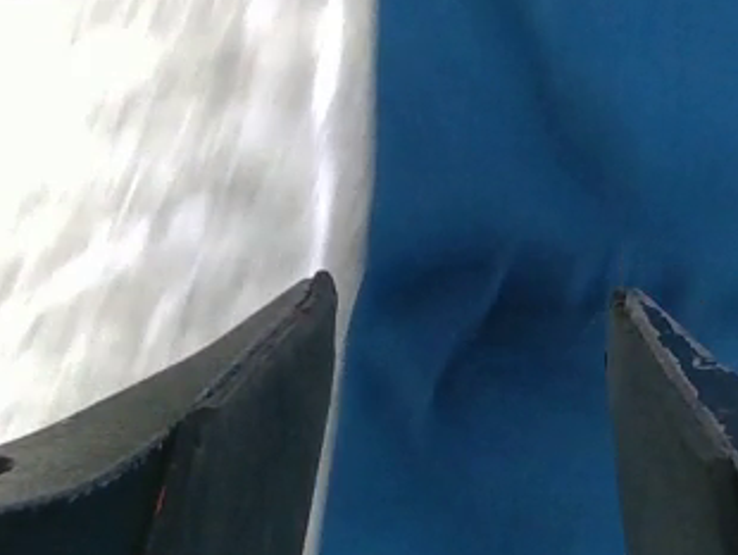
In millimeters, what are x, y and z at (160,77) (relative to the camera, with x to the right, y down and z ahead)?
(-51, -50, 235)

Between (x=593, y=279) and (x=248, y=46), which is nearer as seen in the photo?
(x=248, y=46)

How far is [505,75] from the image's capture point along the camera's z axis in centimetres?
24.8

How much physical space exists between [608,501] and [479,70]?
5.02 inches

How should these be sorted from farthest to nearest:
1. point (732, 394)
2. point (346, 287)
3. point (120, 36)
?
point (346, 287)
point (120, 36)
point (732, 394)

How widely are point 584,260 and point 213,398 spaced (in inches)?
7.02

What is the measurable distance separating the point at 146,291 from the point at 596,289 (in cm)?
12.1

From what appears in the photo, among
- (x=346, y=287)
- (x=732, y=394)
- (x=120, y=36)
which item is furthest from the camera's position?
(x=346, y=287)

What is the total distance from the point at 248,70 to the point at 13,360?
90 millimetres

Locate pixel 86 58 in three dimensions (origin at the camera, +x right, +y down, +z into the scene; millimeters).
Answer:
(-67, -53, 231)

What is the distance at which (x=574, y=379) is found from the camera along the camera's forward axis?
0.26m

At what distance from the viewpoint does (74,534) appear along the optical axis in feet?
0.22

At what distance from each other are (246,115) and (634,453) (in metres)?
0.15

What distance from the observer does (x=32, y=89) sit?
0.23 meters

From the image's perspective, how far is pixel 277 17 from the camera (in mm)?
239

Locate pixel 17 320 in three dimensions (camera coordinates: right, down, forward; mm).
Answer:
(-83, 10, 238)

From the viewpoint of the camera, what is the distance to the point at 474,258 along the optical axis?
10.00 inches

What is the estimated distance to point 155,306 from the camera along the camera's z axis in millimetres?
244

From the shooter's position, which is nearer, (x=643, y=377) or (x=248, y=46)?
(x=643, y=377)

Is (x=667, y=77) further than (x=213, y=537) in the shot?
Yes

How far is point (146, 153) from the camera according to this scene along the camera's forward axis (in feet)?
0.78

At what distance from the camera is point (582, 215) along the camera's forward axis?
25.8 centimetres

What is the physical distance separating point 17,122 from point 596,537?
18.8 centimetres
